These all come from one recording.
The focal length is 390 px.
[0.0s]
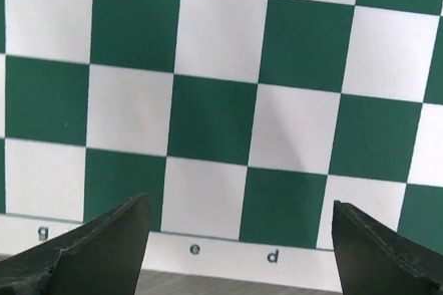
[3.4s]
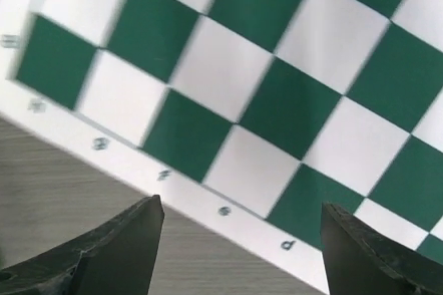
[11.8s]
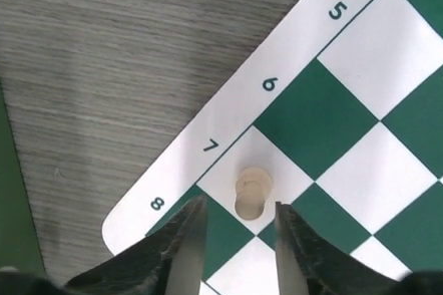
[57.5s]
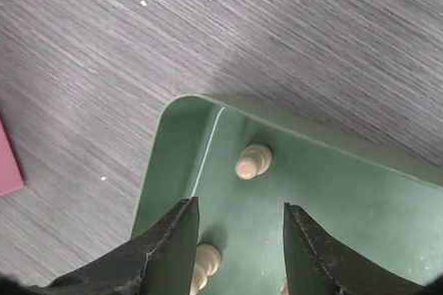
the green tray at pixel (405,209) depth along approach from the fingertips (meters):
0.023
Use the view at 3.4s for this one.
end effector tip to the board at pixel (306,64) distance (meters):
0.075
